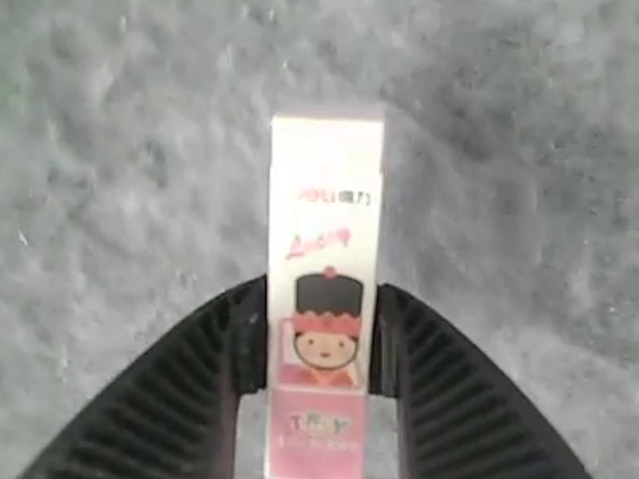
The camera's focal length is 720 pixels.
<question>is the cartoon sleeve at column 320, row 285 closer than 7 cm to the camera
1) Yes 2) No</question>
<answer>2)</answer>
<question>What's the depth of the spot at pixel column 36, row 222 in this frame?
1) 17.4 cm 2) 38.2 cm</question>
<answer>1)</answer>
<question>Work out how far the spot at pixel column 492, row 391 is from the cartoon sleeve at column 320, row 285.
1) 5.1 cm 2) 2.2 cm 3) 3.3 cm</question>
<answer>3)</answer>
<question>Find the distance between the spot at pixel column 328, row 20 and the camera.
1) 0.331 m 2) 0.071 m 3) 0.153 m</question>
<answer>3)</answer>
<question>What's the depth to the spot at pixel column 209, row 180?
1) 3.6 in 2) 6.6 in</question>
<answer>2)</answer>
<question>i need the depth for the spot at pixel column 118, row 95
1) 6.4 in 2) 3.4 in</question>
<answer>1)</answer>
